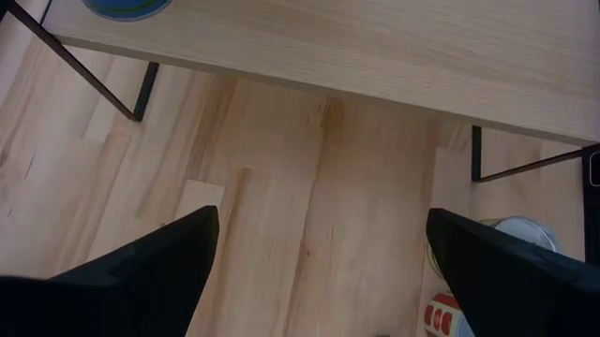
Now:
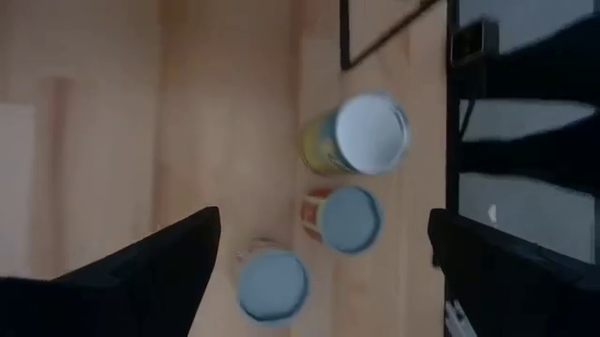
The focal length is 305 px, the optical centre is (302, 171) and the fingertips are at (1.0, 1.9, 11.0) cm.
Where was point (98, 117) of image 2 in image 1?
[266, 202]
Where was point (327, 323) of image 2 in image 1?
out of view
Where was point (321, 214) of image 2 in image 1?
[455, 325]
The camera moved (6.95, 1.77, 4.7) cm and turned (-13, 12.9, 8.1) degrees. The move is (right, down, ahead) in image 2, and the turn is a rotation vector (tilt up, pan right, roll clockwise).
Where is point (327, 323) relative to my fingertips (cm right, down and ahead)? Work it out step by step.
Match in image 1: out of view, so can't triangulate
Estimated depth ≈ 33.0 cm
Right of the camera ≈ 2.8 cm
Down from the camera ≈ 16.6 cm
Offset = (right, down, depth) - fingertips = (2.8, 16.6, 33.0) - (1.0, 1.9, 11.0) = (1.8, 14.7, 22.0) cm
Between the fingers? no
